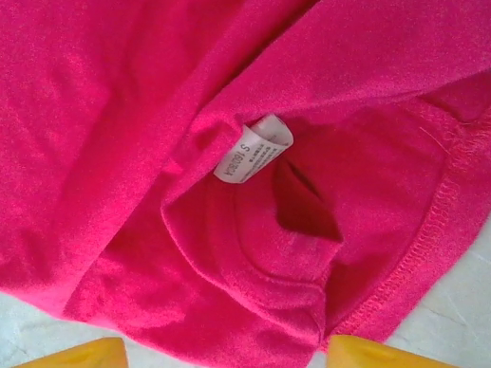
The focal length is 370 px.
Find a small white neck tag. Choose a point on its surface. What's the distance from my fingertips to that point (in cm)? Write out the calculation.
Where the fingertips would meet: pixel (225, 356), depth ≈ 9.3 cm
Small white neck tag: pixel (253, 148), depth ≈ 13.3 cm
Forward = object depth - fingertip depth = 13.3 - 9.3 = 4.0 cm
Right of the fingertips ≈ 1.0 cm
Down from the fingertips ≈ -5.9 cm
Straight-line distance = sqrt(forward^2 + right^2 + down^2) = sqrt(4.0^2 + 1.0^2 + (-5.9)^2) = 7.2 cm
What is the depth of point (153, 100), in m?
0.148
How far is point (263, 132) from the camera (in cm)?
13.1
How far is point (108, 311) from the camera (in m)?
0.198
